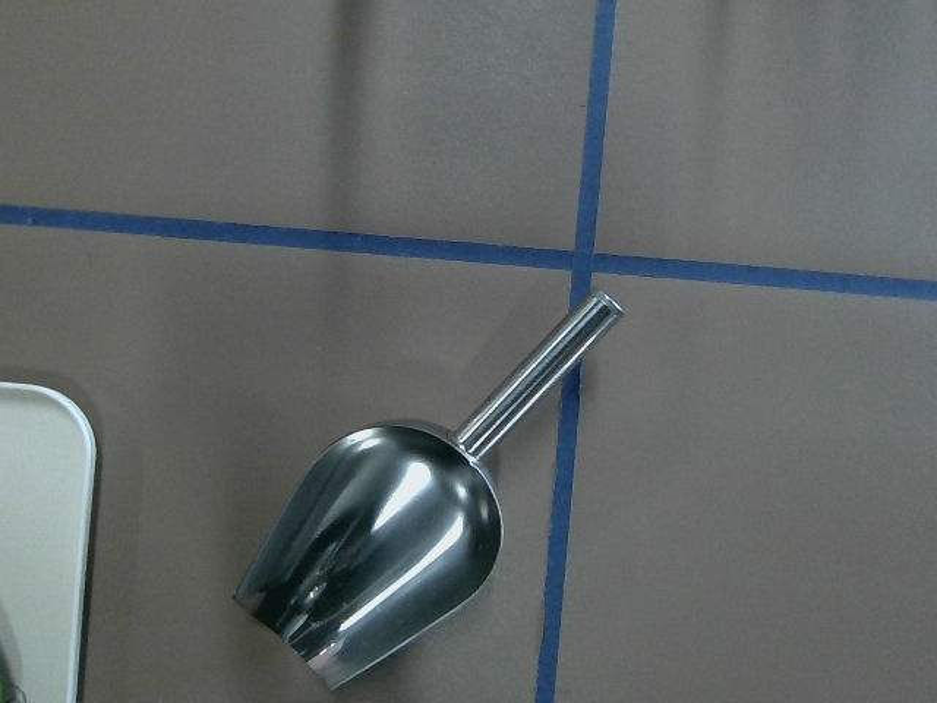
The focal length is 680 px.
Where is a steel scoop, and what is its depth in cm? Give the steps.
Position in the image: (385, 541)
Opposite edges: (287, 642), (608, 298)
Apparent size = √((608 - 287)² + (642 - 298)²) = 471 px
Real size ≈ 23.1 cm
Depth = focal length × real size / apparent size = 680 × 23.1 / 471 = 33.4 cm
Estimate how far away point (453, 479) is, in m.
0.320
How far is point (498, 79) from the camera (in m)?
0.352
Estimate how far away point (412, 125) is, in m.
0.352
